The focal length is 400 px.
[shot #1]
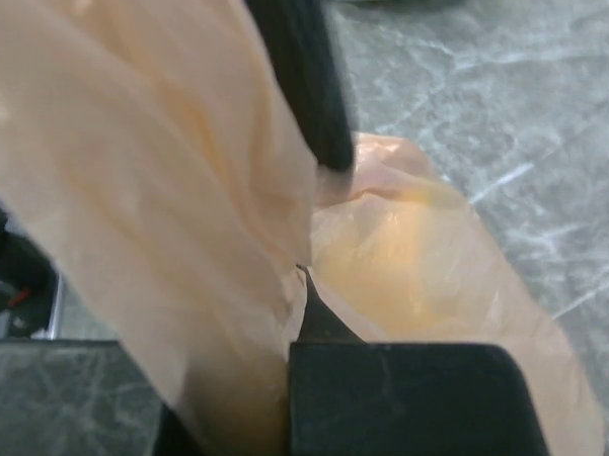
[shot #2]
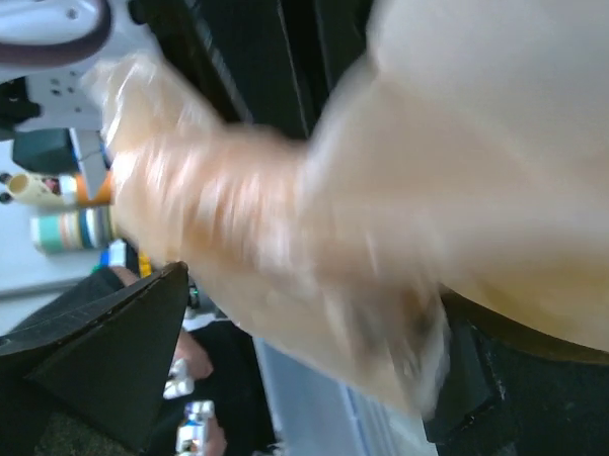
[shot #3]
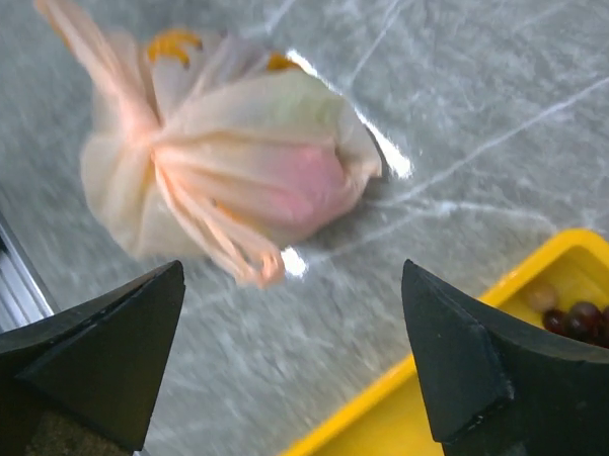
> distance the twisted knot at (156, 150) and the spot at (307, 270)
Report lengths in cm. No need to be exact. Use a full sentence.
The vector from the twisted knot at (156, 150) to the spot at (307, 270) has a length of 18 centimeters.
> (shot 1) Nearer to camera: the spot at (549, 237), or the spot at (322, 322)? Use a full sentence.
Checking the spot at (549, 237) against the spot at (322, 322), the one with less depth is the spot at (322, 322).
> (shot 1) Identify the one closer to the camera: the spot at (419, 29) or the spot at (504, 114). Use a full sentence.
The spot at (419, 29) and the spot at (504, 114) differ in depth, and the closer of them is the spot at (504, 114).
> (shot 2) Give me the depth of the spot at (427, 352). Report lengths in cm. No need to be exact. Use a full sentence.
The estimated depth of the spot at (427, 352) from the camera is 11 centimeters.
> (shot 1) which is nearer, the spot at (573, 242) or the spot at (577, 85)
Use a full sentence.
Of the spot at (573, 242) and the spot at (577, 85), the shallower in depth is the spot at (573, 242).
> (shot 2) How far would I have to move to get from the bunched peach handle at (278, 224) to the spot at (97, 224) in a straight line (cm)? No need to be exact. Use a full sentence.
The distance separating the bunched peach handle at (278, 224) and the spot at (97, 224) is roughly 273 centimeters.
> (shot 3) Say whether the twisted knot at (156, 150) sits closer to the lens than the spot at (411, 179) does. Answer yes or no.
Yes
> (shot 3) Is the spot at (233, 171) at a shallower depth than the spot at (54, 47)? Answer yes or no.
Yes
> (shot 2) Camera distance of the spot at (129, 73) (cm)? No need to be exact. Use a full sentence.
The distance from the camera to the spot at (129, 73) is 11 centimeters.
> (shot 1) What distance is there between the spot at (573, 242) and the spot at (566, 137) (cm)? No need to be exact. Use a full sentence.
Between the spot at (573, 242) and the spot at (566, 137), the distance is 9 centimeters.
